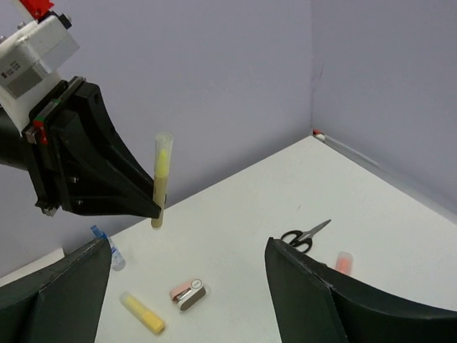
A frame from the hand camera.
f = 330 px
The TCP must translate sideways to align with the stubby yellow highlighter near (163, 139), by 1.7 centimetres left.
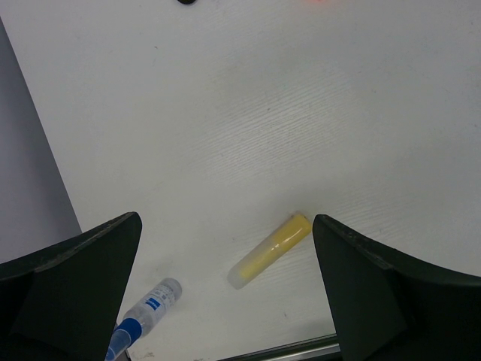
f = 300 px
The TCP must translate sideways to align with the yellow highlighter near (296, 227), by 6.9 centimetres right.
